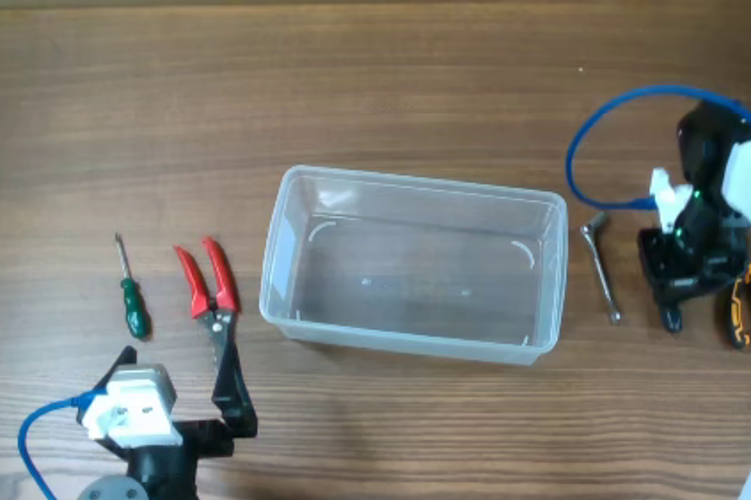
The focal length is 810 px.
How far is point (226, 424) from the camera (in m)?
0.718
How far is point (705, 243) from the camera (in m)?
0.786
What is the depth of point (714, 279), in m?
0.850
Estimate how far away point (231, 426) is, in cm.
72.2
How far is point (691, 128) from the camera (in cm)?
79.6
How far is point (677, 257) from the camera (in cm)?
82.7
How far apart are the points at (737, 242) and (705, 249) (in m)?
0.078
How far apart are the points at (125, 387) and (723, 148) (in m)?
0.574
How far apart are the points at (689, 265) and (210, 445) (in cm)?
49.9
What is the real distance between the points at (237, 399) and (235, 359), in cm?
6.5
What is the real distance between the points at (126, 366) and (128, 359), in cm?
0.7
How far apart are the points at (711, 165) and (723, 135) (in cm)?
2.8
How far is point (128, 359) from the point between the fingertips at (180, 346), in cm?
4.9
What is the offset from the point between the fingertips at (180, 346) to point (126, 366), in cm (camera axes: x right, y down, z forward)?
-5.0, 1.8, 0.1
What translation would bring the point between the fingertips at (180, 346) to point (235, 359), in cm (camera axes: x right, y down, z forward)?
5.4, 1.1, -1.0
